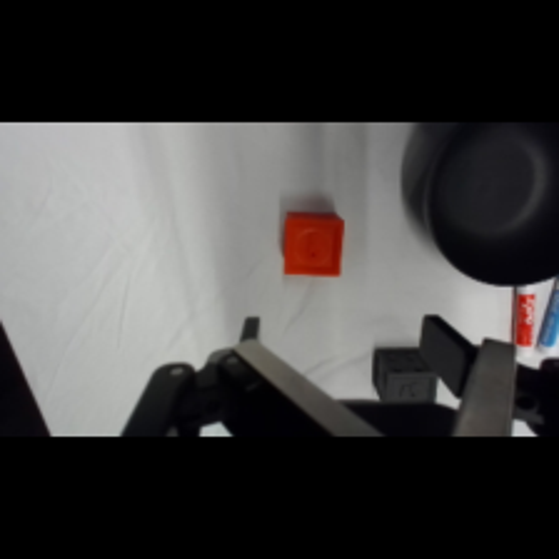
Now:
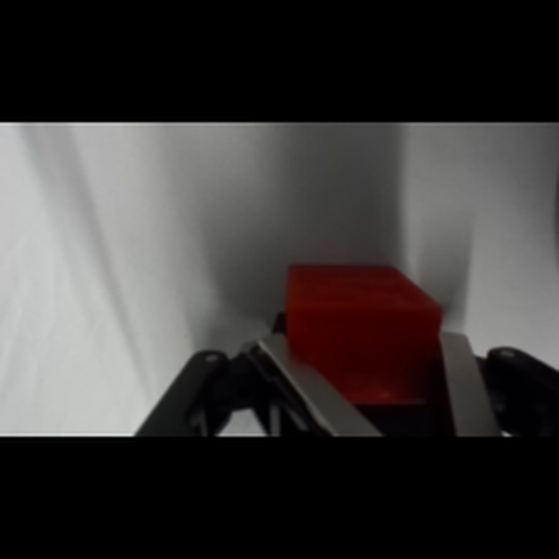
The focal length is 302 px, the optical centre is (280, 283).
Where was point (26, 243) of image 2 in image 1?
[161, 199]
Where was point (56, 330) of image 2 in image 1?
[169, 243]
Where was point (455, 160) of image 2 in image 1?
[351, 168]
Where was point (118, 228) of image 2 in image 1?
[204, 193]
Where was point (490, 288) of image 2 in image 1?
[370, 226]
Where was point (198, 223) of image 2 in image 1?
[240, 192]
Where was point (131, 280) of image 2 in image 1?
[207, 218]
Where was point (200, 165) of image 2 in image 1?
[243, 167]
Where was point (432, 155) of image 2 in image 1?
[341, 166]
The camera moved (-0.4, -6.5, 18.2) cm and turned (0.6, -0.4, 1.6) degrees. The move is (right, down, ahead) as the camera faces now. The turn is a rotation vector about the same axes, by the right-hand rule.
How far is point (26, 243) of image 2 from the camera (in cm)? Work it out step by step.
Match in image 1: (161, 199)
Lens distortion: small
Without the rotation = (161, 199) rotated by (-0.6, 0.4, -1.6) degrees = (162, 206)
Disparity in x = 162 - 26 = 136 px
Pixels from centre = 162 - 280 = -118 px
Depth = (focal length × move right - pixels from centre × move ahead) / disparity = (302 × (-0.4) - (-118) × 18.2) / 136 = (-120.8 - (-2147.6)) / 136 = 2026.8 / 136 = 14.9 cm
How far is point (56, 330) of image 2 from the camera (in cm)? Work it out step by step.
Match in image 1: (169, 243)
Lens distortion: small
Without the rotation = (169, 243) rotated by (-0.6, 0.4, -1.6) degrees = (171, 249)
Disparity in x = 171 - 56 = 115 px
Pixels from centre = 171 - 280 = -109 px
Depth = (focal length × move right - pixels from centre × move ahead) / disparity = (302 × (-0.4) - (-109) × 18.2) / 115 = (-120.8 - (-1983.8)) / 115 = 1863 / 115 = 16.2 cm
